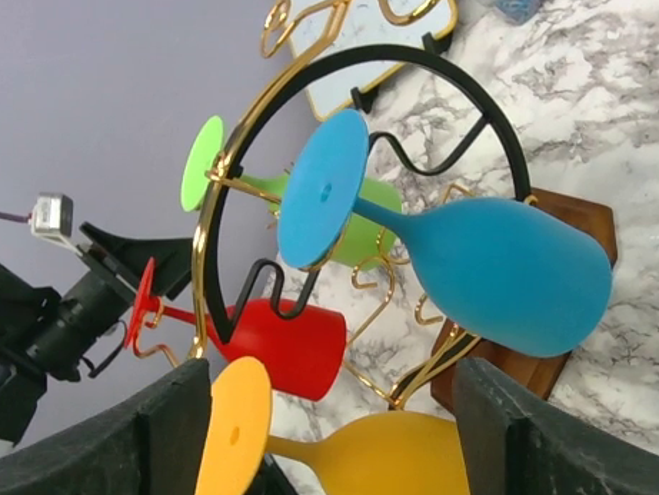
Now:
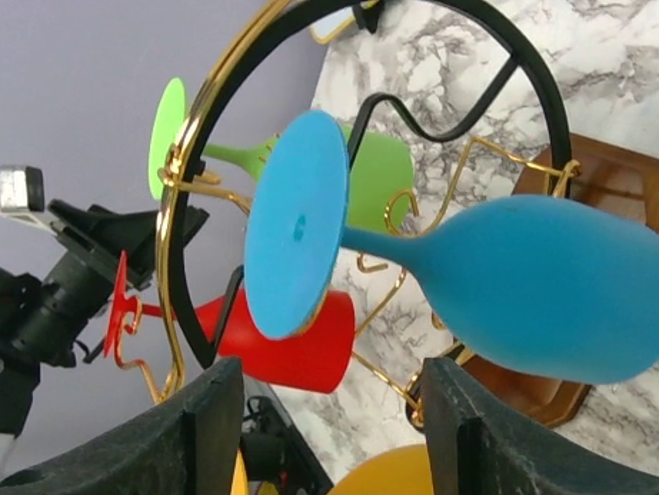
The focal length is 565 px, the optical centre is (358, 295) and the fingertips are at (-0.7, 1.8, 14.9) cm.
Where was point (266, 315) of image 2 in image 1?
[297, 249]
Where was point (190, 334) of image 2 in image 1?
[215, 311]
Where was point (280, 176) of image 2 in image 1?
[314, 158]
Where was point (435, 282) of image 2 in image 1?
[427, 253]
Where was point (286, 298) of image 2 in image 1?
[312, 237]
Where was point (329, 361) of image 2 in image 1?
[322, 365]
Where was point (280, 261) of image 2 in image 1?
[309, 215]
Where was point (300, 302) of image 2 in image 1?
[324, 238]
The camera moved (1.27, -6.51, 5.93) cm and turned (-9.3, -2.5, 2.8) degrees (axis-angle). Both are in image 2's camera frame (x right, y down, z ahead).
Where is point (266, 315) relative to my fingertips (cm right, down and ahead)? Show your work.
Same point in image 1: (297, 249)
Lens distortion: small
Corrected for the turn = (297, 249) rotated by (9.3, 2.5, -2.8) degrees = (316, 158)
Parallax in y = 158 - 315 = -157 px
Pixels from centre = 158 - 295 = -137 px
Depth = (focal length * move down - pixels from centre * move ahead) / parallax = (565 * (-6.51) - (-137) * 5.93) / (-157) = (-3678.15 - (-812.41)) / (-157) = -2865.74 / (-157) = 18.3 cm
Right of the camera = (x - centre x) * depth / focal length = (266 - 358) * 18.3 / 565 = -3.0 cm
Down from the camera = (y - centre y) * depth / focal length = (315 - 295) * 18.3 / 565 = 0.6 cm
From the fingertips = (right, down, depth) - fingertips = (-3.0, 0.6, 18.3) - (-0.7, 1.8, 14.9) = (-2.3, -1.2, 3.4) cm
If I closed now, would that point be between the fingertips? no
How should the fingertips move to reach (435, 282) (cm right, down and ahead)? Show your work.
Same point in image 1: (427, 253)
Lens distortion: small
Corrected for the turn = (427, 253) rotated by (9.3, 2.5, -2.8) degrees = (450, 154)
Parallax in y = 154 - 282 = -128 px
Pixels from centre = 154 - 295 = -141 px
Depth = (focal length * move down - pixels from centre * move ahead) / parallax = (565 * (-6.51) - (-141) * 5.93) / (-128) = (-3678.15 - (-836.13)) / (-128) = -2842.02 / (-128) = 22.2 cm
Right of the camera = (x - centre x) * depth / focal length = (435 - 358) * 22.2 / 565 = 3.0 cm
Down from the camera = (y - centre y) * depth / focal length = (282 - 295) * 22.2 / 565 = -0.5 cm
From the fingertips = (right, down, depth) - fingertips = (3.0, -0.5, 22.2) - (-0.7, 1.8, 14.9) = (3.7, -2.3, 7.3) cm
If I closed now, would that point be between the fingertips? no
